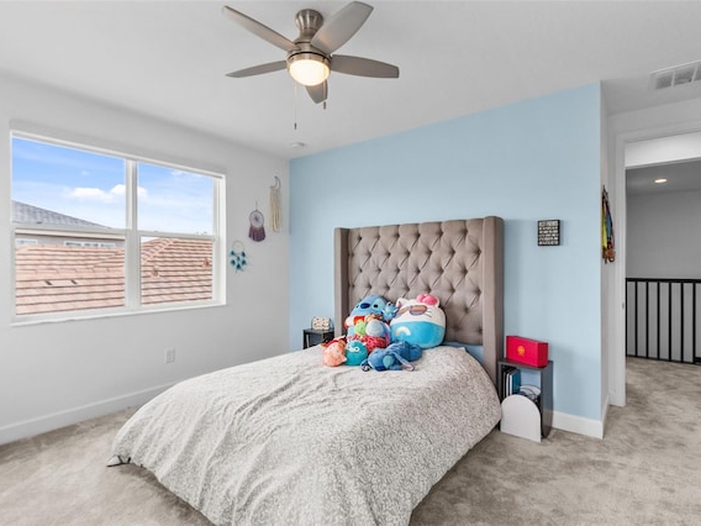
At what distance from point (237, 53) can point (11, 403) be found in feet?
9.05

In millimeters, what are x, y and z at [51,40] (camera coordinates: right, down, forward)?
(-1680, -1249, 2188)

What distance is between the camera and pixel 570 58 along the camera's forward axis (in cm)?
237

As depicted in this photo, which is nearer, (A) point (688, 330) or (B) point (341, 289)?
(B) point (341, 289)

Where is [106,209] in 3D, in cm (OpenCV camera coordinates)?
(-203, -45, 324)

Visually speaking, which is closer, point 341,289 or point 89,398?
point 89,398

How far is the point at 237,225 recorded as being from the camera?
409cm

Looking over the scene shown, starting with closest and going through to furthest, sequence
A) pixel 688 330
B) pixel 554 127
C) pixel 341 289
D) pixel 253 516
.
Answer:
pixel 253 516, pixel 554 127, pixel 341 289, pixel 688 330

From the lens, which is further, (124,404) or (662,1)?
(124,404)

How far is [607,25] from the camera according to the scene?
2037 millimetres

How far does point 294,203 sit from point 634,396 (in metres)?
3.92

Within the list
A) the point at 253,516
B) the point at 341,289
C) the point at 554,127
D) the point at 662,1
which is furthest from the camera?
the point at 341,289

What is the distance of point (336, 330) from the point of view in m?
3.88

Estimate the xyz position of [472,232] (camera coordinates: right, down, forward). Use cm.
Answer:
(96, -24, 308)

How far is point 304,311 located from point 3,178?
2862 mm

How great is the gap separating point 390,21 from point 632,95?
2106mm

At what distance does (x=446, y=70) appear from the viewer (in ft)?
8.29

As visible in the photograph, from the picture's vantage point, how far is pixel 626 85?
8.99 ft

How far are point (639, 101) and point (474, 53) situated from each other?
65.6 inches

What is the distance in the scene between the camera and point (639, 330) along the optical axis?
5.49 meters

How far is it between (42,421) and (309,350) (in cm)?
194

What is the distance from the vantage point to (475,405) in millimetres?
2494

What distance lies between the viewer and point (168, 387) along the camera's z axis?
3.51 meters
